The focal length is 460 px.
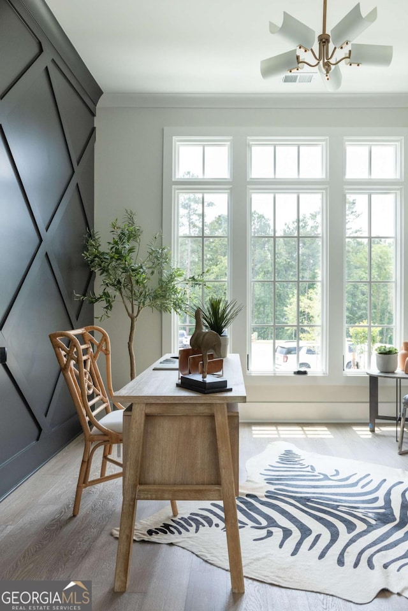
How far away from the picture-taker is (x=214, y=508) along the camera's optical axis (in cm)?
271

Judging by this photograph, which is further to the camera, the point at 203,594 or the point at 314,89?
the point at 314,89

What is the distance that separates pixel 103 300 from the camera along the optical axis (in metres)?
4.34

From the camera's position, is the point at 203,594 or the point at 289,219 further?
the point at 289,219

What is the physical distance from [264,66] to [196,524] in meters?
2.79

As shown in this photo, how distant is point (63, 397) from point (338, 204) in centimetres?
330

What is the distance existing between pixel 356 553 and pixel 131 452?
1224mm

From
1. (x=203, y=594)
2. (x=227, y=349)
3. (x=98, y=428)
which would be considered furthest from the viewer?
(x=227, y=349)

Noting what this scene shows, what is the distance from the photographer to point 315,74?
13.8ft

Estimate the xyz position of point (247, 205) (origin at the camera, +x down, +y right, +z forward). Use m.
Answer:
(-1.05, 0.46, 4.79)

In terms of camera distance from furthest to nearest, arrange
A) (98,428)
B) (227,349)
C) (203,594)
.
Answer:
(227,349)
(98,428)
(203,594)

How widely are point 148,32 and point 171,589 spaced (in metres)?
3.80

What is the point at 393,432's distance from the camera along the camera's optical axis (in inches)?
171

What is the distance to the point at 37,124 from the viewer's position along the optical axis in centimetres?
335

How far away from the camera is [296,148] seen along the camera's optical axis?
4855mm

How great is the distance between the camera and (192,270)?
4840 millimetres

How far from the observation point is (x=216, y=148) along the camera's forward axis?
4.88m

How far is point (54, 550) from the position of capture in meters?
2.22

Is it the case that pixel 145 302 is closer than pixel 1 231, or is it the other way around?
pixel 1 231

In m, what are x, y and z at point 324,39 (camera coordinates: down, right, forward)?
(-1.57, 0.71, 2.69)

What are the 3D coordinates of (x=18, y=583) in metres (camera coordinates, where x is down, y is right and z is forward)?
(1.18, -0.79, 1.93)

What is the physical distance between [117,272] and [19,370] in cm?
167

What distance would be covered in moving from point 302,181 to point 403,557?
3.61 m
